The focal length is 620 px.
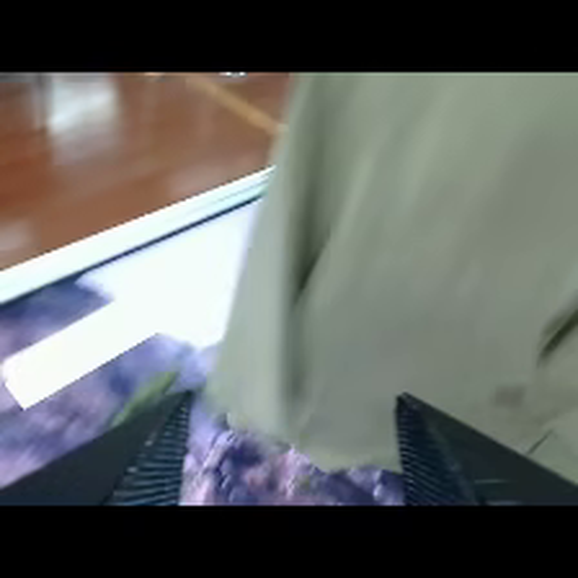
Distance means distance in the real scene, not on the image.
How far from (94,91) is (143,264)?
2612 mm

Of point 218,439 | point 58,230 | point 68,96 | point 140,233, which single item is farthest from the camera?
point 68,96

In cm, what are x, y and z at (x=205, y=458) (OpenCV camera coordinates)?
(-8.5, 18.7, 74.1)

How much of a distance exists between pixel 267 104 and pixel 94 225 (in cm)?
139.0

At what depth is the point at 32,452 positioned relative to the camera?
73.2 centimetres

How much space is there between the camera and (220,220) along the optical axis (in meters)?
1.118

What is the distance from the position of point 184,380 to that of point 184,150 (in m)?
2.234

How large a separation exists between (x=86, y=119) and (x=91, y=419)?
2588 mm

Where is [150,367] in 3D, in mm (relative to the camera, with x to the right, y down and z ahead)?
(-171, 89, 843)

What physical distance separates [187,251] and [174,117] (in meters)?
2.296

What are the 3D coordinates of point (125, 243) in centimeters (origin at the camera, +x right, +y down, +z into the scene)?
(-25.5, -9.9, 104.4)

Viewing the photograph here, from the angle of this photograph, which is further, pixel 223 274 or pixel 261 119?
pixel 261 119

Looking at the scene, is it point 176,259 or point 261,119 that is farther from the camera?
point 261,119

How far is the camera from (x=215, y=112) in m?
3.216

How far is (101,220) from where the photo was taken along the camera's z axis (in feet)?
7.916

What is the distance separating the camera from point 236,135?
3040 mm

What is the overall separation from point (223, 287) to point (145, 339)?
0.160 meters

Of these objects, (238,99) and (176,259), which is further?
(238,99)

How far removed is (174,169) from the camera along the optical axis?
275.3 cm

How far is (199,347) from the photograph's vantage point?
0.881m

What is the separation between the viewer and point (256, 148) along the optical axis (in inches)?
116.22

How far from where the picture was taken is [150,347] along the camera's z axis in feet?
2.860

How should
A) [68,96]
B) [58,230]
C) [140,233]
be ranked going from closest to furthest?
1. [140,233]
2. [58,230]
3. [68,96]
